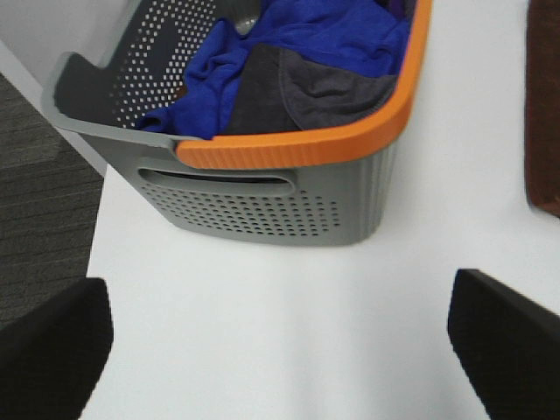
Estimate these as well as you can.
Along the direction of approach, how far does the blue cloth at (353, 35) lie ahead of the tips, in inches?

16.1

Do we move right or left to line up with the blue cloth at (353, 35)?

right

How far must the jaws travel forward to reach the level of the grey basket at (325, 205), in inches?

8.1

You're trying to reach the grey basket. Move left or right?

right

